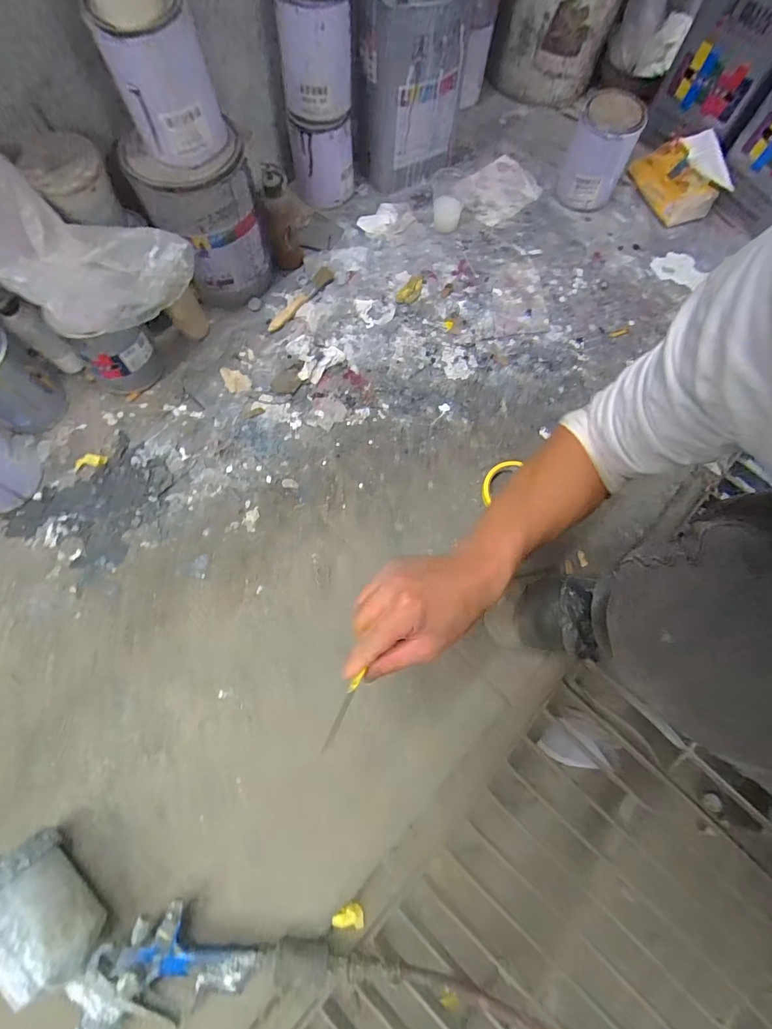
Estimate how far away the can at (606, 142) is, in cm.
78.9
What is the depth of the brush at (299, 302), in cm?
74.2
